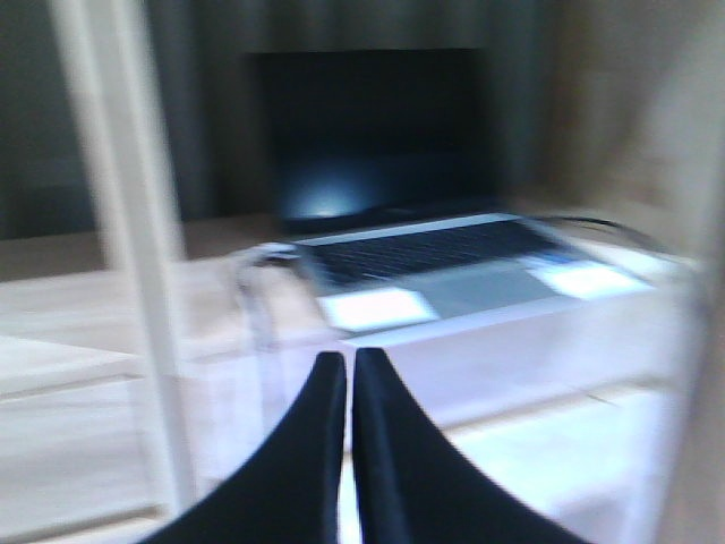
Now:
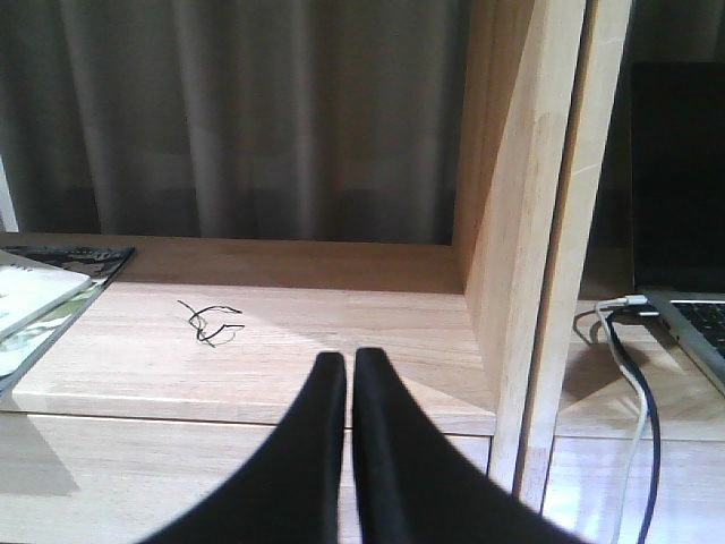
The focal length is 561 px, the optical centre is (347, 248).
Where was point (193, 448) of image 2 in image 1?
out of view
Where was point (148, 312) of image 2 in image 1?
out of view
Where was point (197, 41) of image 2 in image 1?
out of view
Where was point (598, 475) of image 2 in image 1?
[235, 387]
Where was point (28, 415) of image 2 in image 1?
out of view
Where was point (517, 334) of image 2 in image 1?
[135, 288]
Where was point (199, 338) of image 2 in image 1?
out of view
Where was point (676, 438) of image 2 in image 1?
[286, 345]
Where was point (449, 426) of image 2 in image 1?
[94, 375]
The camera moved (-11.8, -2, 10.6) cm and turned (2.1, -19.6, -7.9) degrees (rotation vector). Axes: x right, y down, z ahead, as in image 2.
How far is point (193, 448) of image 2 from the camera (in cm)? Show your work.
Match in image 1: out of view, so can't triangulate
Depth by eye ≈ 39.6 cm
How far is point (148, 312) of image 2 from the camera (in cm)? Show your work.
Match in image 1: out of view, so can't triangulate
Depth by eye ≈ 50.4 cm
